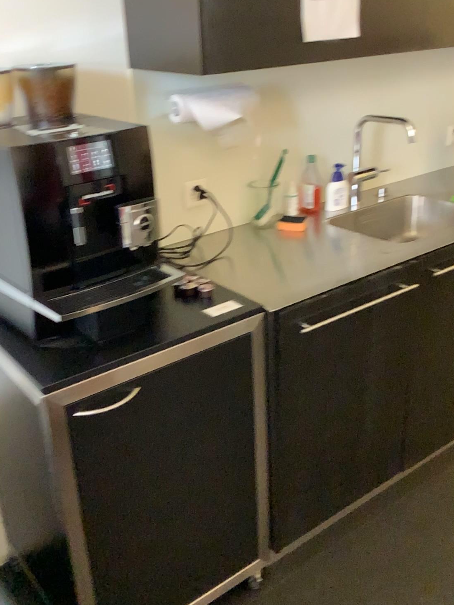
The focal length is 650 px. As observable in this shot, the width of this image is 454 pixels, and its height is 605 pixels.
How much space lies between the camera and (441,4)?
203 cm

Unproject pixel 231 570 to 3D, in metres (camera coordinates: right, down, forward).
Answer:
(0.01, 0.76, 1.89)

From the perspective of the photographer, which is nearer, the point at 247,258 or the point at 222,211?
the point at 247,258

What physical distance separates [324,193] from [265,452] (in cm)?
104

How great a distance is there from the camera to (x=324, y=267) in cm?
185

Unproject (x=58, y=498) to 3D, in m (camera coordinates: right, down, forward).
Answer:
(-0.37, 0.43, 1.46)

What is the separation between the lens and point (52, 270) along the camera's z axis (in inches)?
55.1

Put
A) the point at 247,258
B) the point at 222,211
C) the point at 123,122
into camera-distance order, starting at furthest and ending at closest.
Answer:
the point at 222,211
the point at 247,258
the point at 123,122

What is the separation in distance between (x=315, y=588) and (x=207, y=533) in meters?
0.42

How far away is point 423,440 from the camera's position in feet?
7.64

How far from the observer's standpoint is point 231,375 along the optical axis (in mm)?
1637

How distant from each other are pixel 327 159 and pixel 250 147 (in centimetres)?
38

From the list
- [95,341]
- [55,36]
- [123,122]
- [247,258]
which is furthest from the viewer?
[247,258]

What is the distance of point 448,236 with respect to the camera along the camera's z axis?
6.78 ft

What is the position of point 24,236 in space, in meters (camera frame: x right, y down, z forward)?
(-0.42, -0.14, 1.37)

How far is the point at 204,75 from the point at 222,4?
14.3 inches

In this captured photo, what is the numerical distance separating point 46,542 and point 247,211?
1222mm

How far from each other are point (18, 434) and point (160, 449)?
21.6 inches

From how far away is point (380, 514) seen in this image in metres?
2.20

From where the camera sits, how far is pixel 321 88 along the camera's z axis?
7.62 ft

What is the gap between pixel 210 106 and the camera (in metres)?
1.87

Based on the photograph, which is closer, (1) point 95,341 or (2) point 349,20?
(1) point 95,341

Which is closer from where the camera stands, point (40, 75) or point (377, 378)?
point (40, 75)
